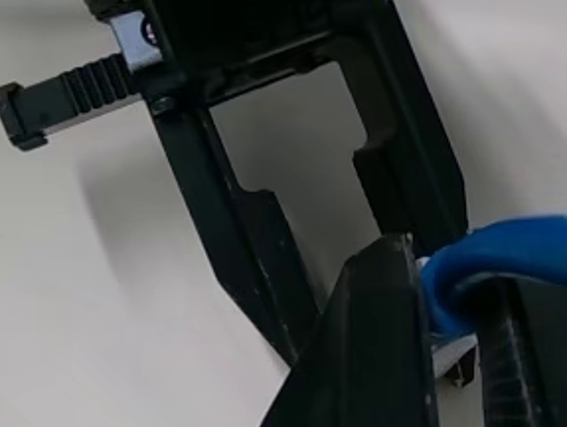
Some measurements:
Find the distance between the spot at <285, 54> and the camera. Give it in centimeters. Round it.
13 cm or so.
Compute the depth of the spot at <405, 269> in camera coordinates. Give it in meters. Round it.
About 0.08 m.
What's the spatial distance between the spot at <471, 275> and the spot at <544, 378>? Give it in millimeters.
14 mm or so.
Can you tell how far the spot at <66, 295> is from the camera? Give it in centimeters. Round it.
It's about 17 cm away.
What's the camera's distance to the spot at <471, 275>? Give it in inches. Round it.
It's 3 in away.
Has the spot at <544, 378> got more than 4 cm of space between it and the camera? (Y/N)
Y
